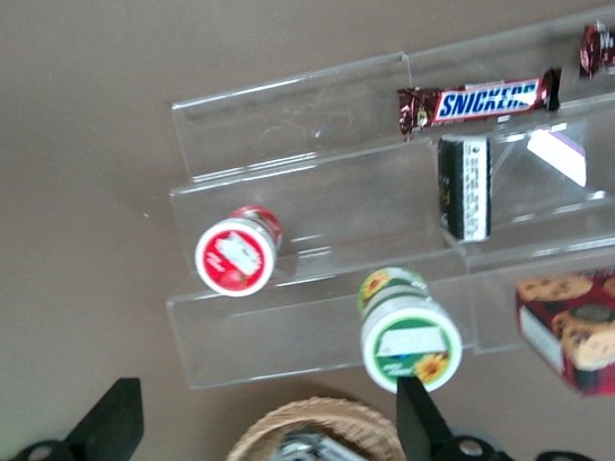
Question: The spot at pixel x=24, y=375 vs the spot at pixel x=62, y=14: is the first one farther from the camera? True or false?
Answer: true

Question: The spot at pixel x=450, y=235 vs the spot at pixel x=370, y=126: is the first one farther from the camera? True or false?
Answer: false

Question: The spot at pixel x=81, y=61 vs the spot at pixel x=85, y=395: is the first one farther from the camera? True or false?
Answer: false

